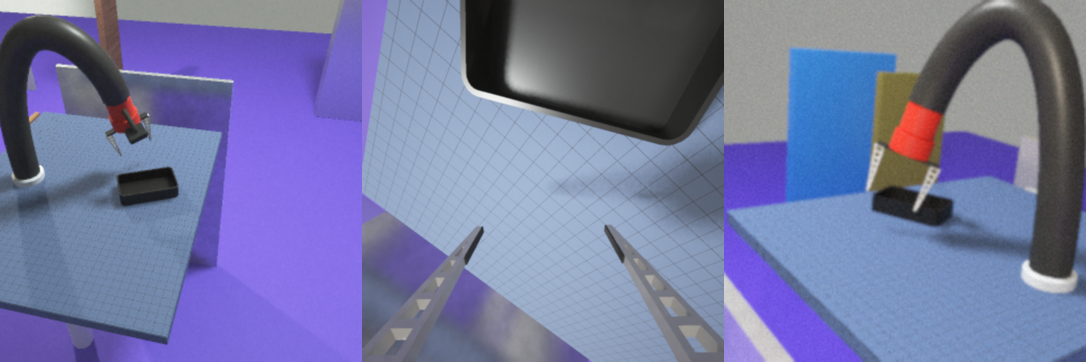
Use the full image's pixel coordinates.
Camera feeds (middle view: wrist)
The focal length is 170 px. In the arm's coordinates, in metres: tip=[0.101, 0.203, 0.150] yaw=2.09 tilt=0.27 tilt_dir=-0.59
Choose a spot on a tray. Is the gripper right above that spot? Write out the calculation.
Tray: pixel (598, 61)
Spot straight below the gripper: (557, 189)
Error right in the image: about 0.029 m
Error up in the image: about 0.116 m
Image right, in the arm's axes = (cos(yaw), sin(yaw)) = (cos(2.09), sin(2.09)) = (-0.496, 0.868)
Image up, in the arm's axes = (-sin(yaw), cos(yaw)) = (-0.868, -0.496)
Move = error right * image right + error up * image up = 0.029 * (-0.496, 0.868) + 0.116 * (-0.868, -0.496) = (-0.115, -0.032) m
Goal = tip + move = (0.101, 0.203) + (-0.115, -0.032) = (-0.014, 0.171) m
Distance to move = sqrt((-0.115)^2 + (-0.032)^2) = 0.119 m
Lined up (within 0.02 m)? 0.119 >= 0.02, so no
